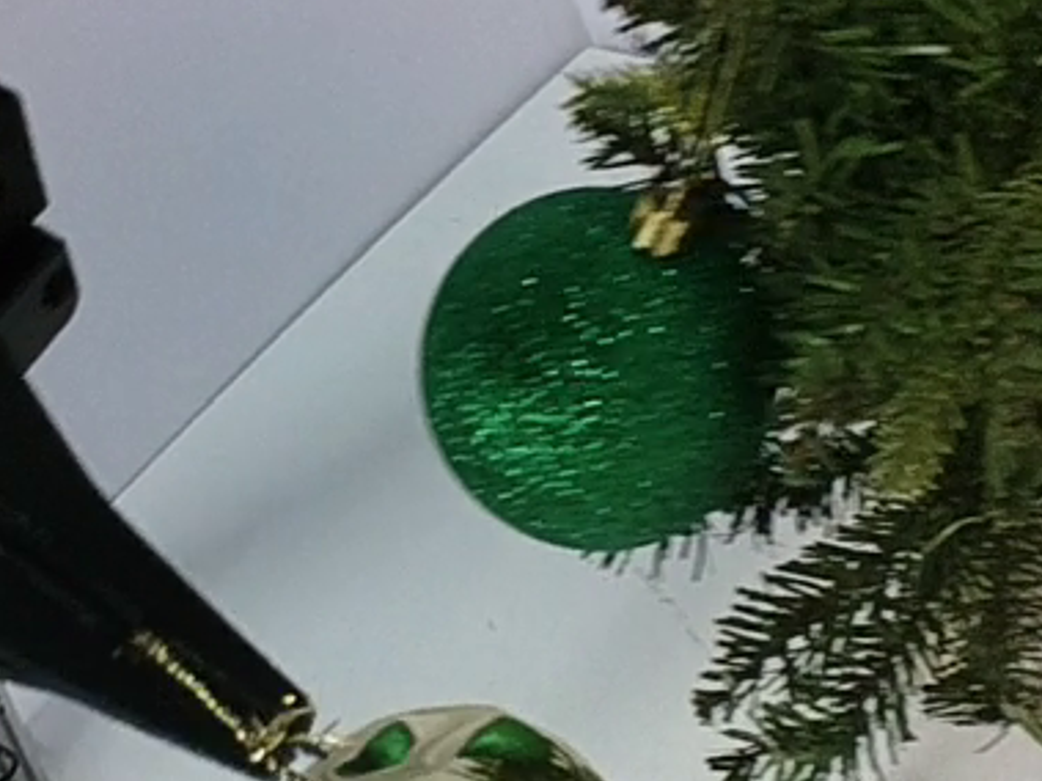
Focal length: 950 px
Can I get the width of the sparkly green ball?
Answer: ~71 millimeters
